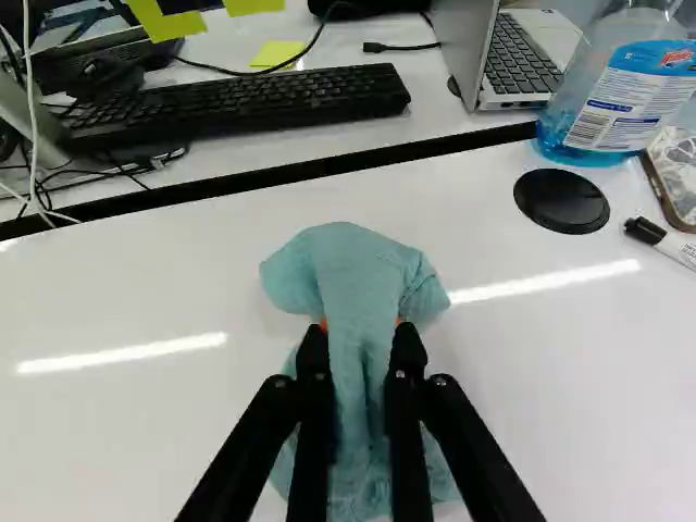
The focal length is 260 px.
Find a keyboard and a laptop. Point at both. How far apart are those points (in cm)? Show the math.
Keyboard: at (298, 98), depth ≈ 32.1 cm
Laptop: at (508, 57), depth ≈ 35.9 cm
Difference in the image plane ≈ 29.9 cm
Depth difference = 35.9 − 32.1 = 3.8 cm
Distance = √(difference in the image plane² + depth difference²) = √(29.9² + 3.8²) = 30.1 cm
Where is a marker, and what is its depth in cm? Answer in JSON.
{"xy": [642, 228], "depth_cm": 22.1}
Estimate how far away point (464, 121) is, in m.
0.322
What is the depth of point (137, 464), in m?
0.167
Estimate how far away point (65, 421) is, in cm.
18.1
